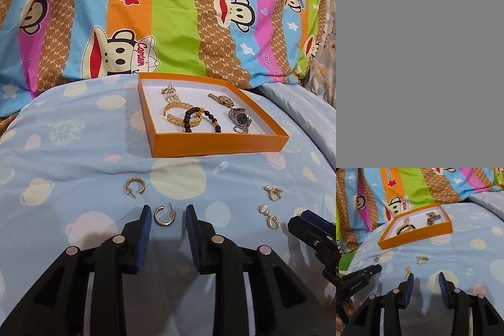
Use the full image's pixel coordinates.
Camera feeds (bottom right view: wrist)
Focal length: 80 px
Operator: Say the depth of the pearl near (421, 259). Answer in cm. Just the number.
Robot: 16.0
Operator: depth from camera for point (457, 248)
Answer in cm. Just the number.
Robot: 14.8
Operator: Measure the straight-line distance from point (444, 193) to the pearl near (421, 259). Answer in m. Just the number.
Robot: 0.427
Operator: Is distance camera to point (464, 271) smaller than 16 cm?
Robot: yes
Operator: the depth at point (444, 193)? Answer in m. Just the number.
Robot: 0.368
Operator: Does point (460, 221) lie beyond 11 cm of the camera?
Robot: yes
